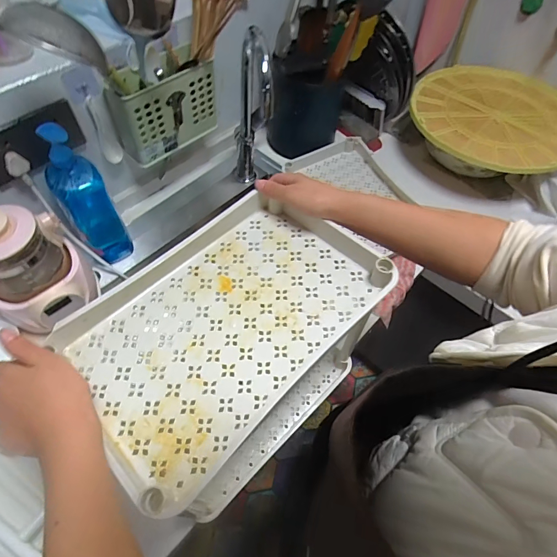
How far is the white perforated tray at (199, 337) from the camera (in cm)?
43.0
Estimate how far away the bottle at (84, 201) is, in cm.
69.3
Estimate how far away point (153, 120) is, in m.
0.724
